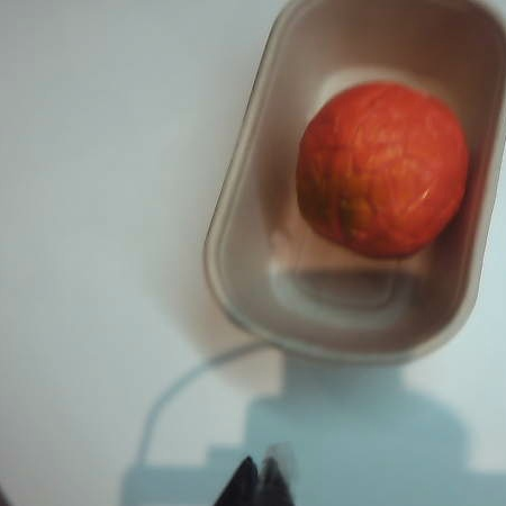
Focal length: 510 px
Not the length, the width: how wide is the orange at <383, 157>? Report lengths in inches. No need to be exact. Approx. 3 inches
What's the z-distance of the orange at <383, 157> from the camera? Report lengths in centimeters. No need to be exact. Approx. 20 centimeters
